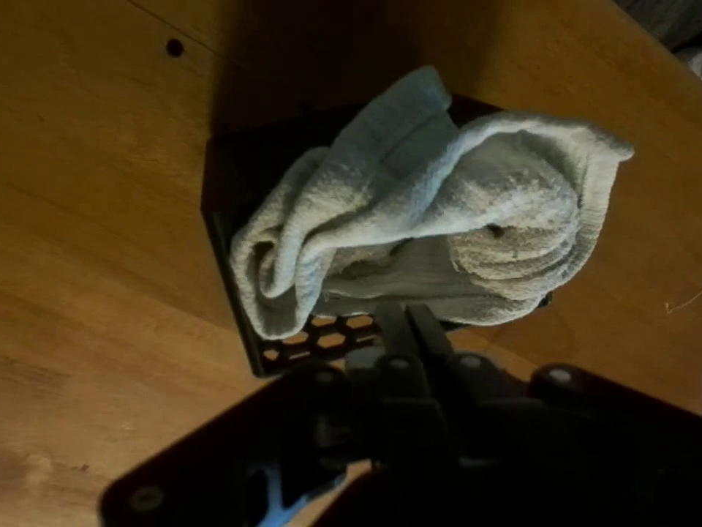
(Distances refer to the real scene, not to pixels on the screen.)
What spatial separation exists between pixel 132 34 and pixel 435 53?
169mm

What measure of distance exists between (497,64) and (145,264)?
24.8 cm

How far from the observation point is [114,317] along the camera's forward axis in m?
0.343

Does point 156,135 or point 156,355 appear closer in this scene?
point 156,135

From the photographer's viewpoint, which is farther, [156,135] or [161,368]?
[161,368]

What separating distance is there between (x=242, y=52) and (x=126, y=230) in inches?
5.01

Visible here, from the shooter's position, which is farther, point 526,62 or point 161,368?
point 161,368

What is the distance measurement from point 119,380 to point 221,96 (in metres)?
0.208

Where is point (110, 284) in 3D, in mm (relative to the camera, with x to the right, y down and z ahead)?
(-154, 13, 333)

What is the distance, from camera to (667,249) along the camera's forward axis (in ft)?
1.358

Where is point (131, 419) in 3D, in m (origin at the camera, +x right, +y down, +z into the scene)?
(-0.160, 0.114, 0.379)

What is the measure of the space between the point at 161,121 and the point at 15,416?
234mm

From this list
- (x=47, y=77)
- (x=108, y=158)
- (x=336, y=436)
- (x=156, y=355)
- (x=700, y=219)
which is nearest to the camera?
(x=336, y=436)

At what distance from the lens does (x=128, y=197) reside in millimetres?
313

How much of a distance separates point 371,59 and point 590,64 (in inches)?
5.37

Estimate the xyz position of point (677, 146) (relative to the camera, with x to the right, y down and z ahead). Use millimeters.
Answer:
(217, -78, 377)

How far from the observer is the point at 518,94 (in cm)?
33.8

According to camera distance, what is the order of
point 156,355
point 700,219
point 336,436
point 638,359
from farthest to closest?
point 638,359
point 700,219
point 156,355
point 336,436

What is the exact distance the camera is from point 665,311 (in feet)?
1.445

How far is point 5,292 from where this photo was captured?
12.60 inches

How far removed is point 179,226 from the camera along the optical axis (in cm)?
32.7

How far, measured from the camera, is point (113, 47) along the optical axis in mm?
279

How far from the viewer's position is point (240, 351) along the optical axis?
0.375 m
